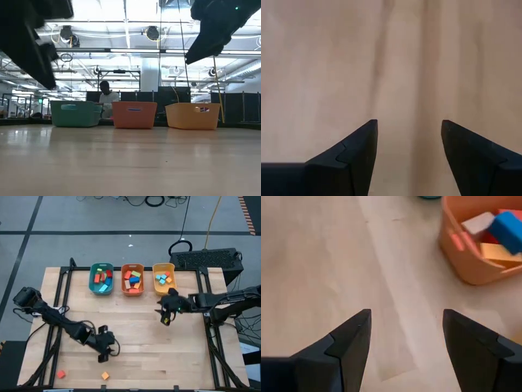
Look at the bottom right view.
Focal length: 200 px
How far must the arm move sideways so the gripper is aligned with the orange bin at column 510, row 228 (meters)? About 0.17 meters right, I think.
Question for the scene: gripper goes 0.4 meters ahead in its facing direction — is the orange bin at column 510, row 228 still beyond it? no
